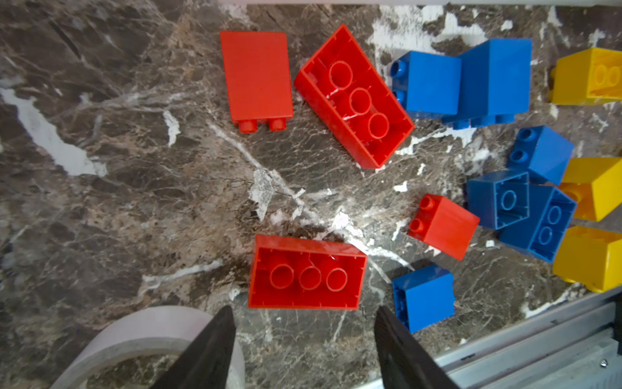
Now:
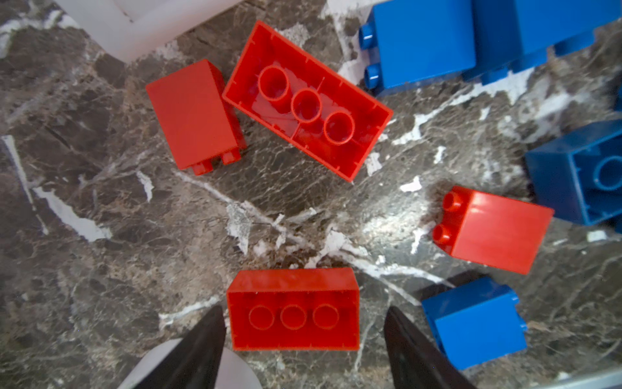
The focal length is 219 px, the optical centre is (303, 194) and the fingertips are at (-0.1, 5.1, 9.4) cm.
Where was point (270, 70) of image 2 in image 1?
[340, 64]
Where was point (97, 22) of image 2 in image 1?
out of view
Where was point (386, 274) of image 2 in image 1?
[372, 255]
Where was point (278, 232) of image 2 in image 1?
[296, 205]
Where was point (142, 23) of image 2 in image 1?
out of view
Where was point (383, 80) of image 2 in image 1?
[406, 103]
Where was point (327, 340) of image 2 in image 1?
[333, 300]
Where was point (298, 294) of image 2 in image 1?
[319, 256]
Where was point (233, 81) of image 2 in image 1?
[312, 61]
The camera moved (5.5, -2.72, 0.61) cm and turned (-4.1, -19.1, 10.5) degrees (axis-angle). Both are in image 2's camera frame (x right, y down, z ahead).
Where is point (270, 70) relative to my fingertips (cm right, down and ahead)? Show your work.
In image 1: (340, 64)
Lens distortion: small
Corrected for the turn = (340, 64) rotated by (4.1, 19.1, -10.5) degrees = (395, 14)
Disparity in x = 395 − 270 = 125 px
Pixels from centre = 395 − 303 = 92 px
Depth = (focal length × move right − pixels from centre × move ahead) ÷ disparity = (219 × 5.5 − 92 × 0.61) ÷ 125 = (1204.5 − 56.12) ÷ 125 = 1148.38 ÷ 125 = 9.2 cm
Right of the camera ≈ -1.4 cm
Down from the camera ≈ -4.8 cm
From the fingertips = (right, down, depth) − fingertips = (-1.4, -4.8, 9.2) − (-0.1, 5.1, 9.4) = (-1.3, -9.9, -0.2) cm
Would the fingertips close on that exact spot? no
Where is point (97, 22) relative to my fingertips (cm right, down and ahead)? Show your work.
In image 1: out of view, so can't triangulate
Depth ≈ 7.5 cm
Right of the camera ≈ -7.1 cm
Down from the camera ≈ -5.5 cm
From the fingertips = (right, down, depth) − fingertips = (-7.1, -5.5, 7.5) − (-0.1, 5.1, 9.4) = (-7.0, -10.6, -1.9) cm
Would the fingertips close on that exact spot? no
